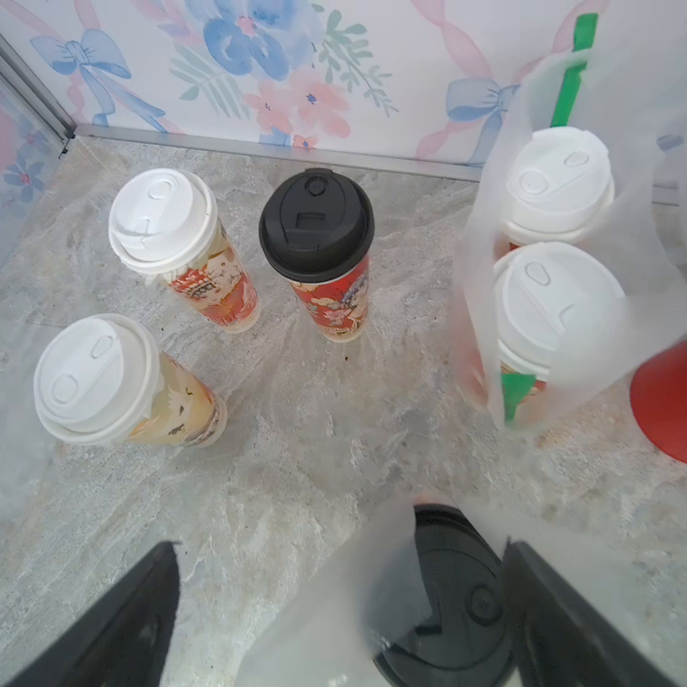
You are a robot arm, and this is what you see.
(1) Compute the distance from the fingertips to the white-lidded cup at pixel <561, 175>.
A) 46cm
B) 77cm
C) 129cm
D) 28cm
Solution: D)
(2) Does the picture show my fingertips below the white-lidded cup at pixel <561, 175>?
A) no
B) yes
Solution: B)
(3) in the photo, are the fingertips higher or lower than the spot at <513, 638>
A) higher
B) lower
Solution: A)
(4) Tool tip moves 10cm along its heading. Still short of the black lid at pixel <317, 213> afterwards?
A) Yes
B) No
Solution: A)
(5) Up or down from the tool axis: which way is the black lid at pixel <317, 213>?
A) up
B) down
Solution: A)
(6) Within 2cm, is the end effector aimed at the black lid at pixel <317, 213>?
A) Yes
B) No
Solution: B)
